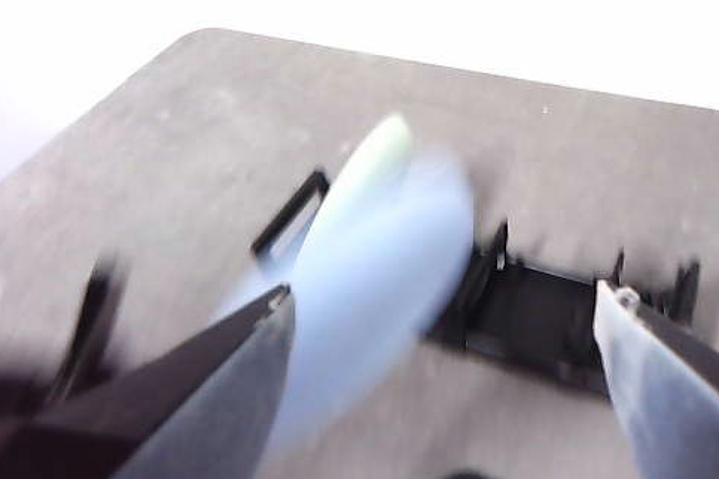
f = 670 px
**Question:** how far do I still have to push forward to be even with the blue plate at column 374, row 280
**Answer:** 0.276 m

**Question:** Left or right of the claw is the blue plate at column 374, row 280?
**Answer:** left

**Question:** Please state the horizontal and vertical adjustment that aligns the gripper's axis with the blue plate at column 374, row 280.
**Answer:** left 0.055 m, down 0.158 m

